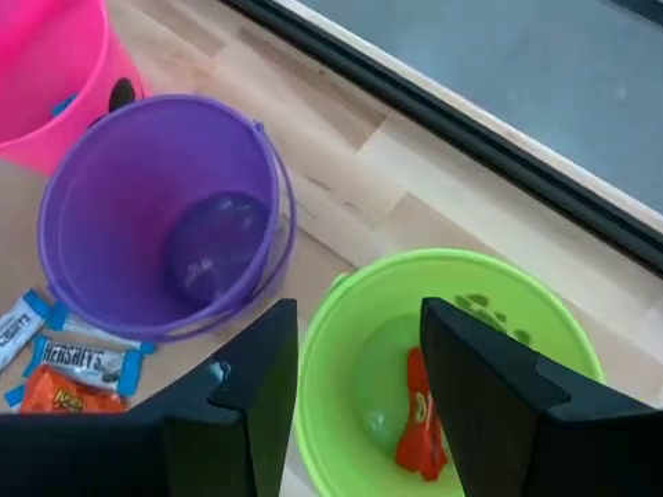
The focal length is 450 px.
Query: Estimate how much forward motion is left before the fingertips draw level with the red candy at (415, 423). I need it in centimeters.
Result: 14.7 cm
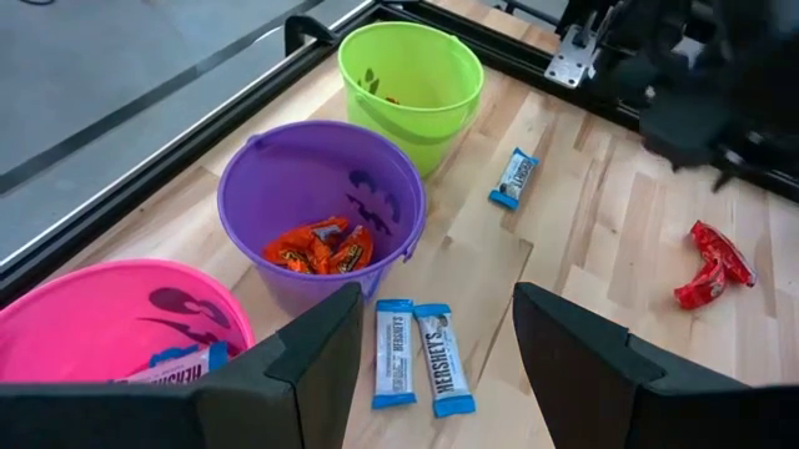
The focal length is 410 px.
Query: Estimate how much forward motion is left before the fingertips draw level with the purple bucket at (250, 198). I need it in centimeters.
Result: 21.1 cm
